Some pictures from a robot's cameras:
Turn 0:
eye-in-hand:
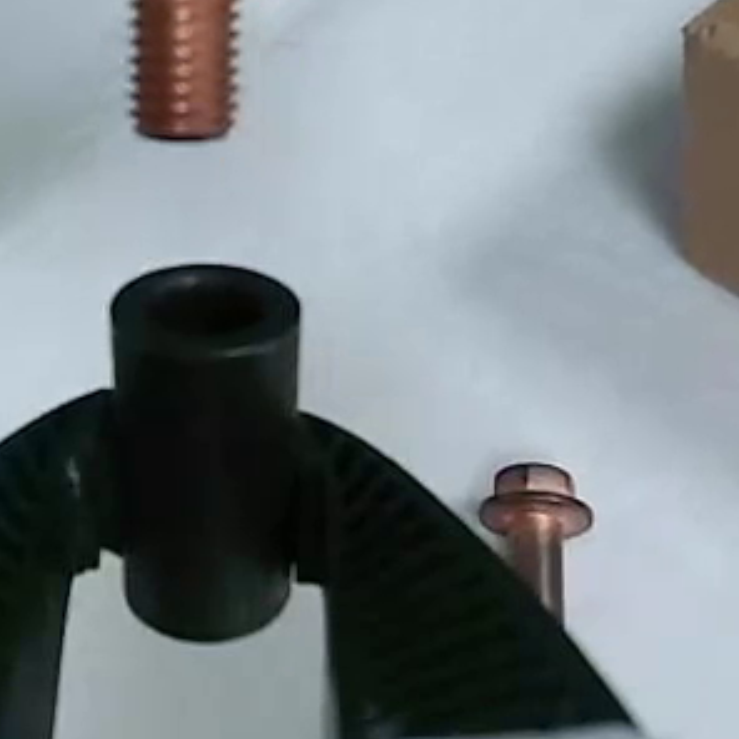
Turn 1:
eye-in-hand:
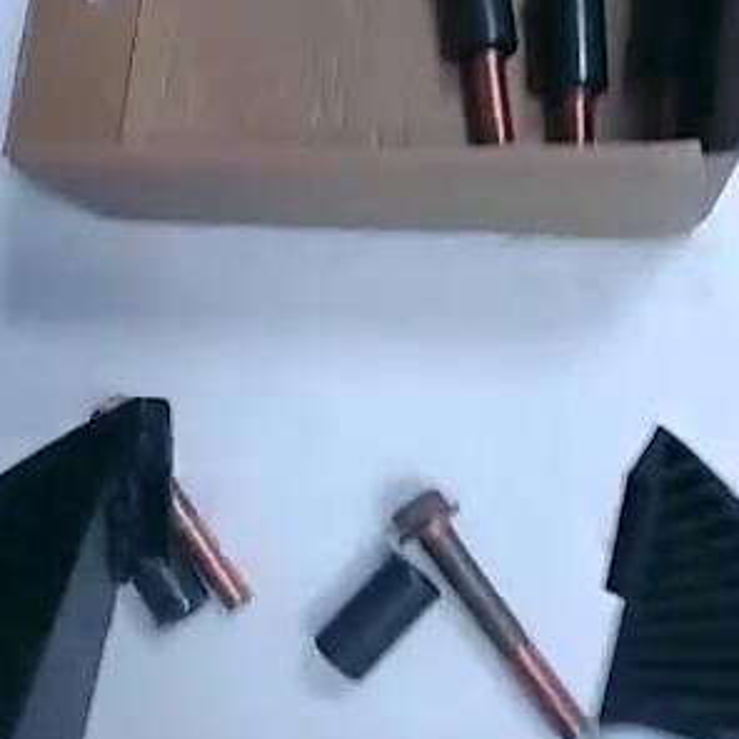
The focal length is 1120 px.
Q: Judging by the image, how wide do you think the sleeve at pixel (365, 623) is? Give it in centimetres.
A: About 1.6 cm across.
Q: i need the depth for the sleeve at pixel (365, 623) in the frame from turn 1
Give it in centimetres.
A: It's 30.4 cm away.
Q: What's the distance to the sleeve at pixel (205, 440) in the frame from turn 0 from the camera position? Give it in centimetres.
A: 12.2 cm.
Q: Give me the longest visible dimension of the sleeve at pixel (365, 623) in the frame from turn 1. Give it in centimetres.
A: I'd say 3.6 cm.
